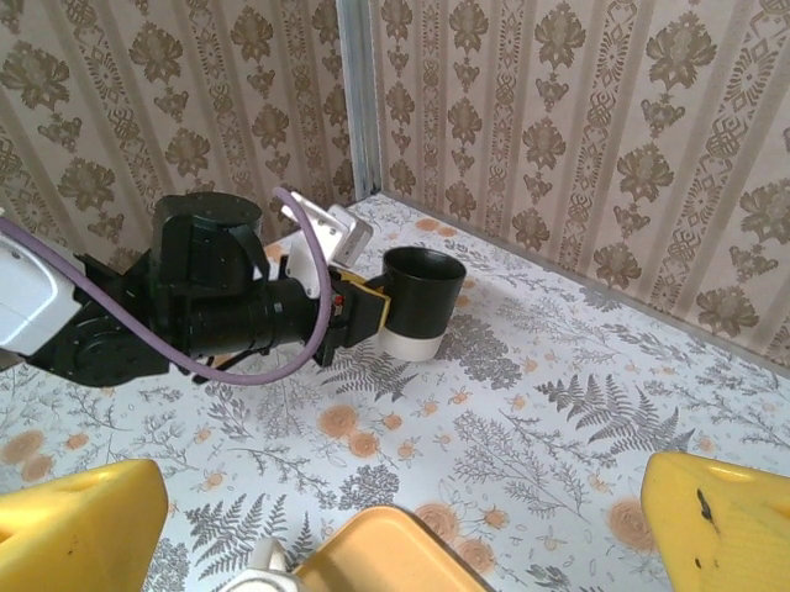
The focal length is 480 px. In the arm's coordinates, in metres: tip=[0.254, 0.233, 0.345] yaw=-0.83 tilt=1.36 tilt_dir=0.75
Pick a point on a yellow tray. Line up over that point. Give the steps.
Yellow tray: at (383, 551)
Spot straight below the gripper: below the image
Offset right in the image ~ -0.029 m
Offset up in the image ~ 0.136 m
Image right, in the arm's axes = (cos(yaw), sin(yaw)) = (cos(-0.83), sin(-0.83)) = (0.675, -0.738)
Image up, in the arm's axes = (-sin(yaw), cos(yaw)) = (0.738, 0.675)
Move = offset right * image right + offset up * image up = -0.029 * (0.675, -0.738) + 0.136 * (0.738, 0.675) = (0.081, 0.113) m
Target = tip + move = (0.254, 0.233) + (0.081, 0.113) = (0.335, 0.346) m
Distance to move = sqrt(0.081**2 + 0.113**2) = 0.139 m
Lined up before the move (within 0.02 m)? 0.139 >= 0.02, so no
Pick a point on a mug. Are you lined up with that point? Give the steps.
Mug: at (421, 280)
Spot straight below the gripper: below the image
Offset right in the image ~ 0.017 m
Offset up in the image ~ 0.328 m
Image right, in the arm's axes = (cos(yaw), sin(yaw)) = (cos(-0.83), sin(-0.83)) = (0.675, -0.738)
Image up, in the arm's axes = (-sin(yaw), cos(yaw)) = (0.738, 0.675)
Move = offset right * image right + offset up * image up = 0.017 * (0.675, -0.738) + 0.328 * (0.738, 0.675) = (0.254, 0.209) m
Target = tip + move = (0.254, 0.233) + (0.254, 0.209) = (0.508, 0.442) m
Distance to move = sqrt(0.254**2 + 0.209**2) = 0.329 m
Lined up (within 0.02 m)? 0.329 >= 0.02, so no
